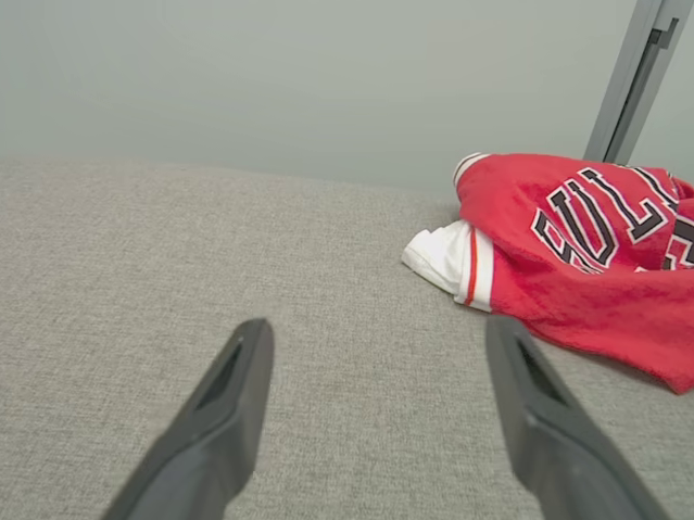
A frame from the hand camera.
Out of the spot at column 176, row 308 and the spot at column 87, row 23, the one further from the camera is the spot at column 87, row 23.
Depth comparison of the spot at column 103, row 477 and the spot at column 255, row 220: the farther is the spot at column 255, row 220.
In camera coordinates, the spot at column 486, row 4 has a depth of 61.6 cm.
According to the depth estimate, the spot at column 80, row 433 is 20.8 cm from the camera.
